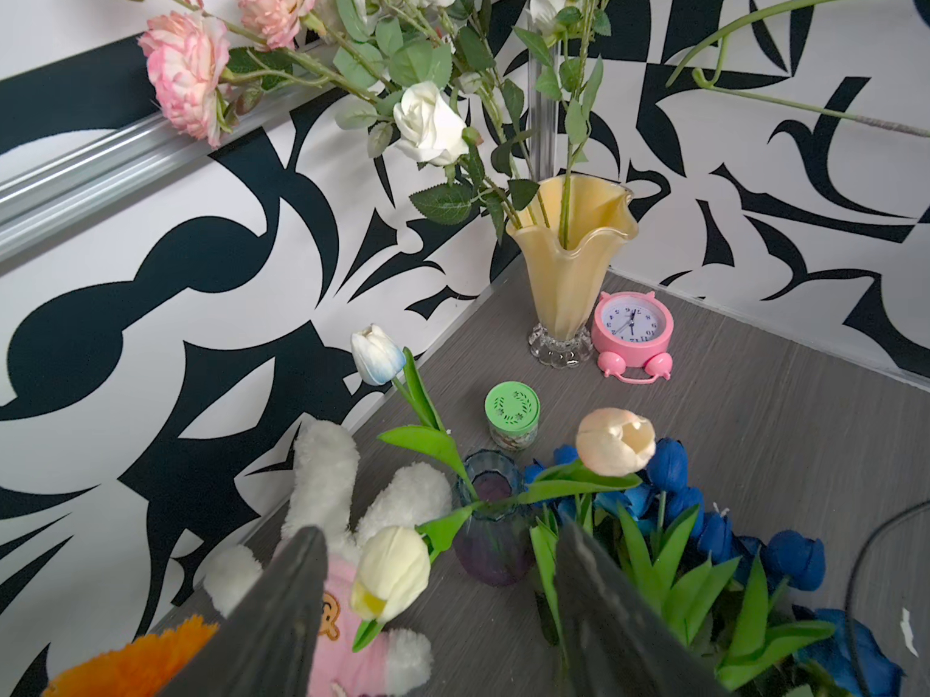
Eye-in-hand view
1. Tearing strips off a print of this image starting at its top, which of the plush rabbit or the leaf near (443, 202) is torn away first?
The leaf.
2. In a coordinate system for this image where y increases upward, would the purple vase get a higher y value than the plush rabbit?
Yes.
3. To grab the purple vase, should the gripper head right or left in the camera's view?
Right.
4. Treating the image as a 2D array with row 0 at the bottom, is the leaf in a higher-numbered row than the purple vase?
Yes.
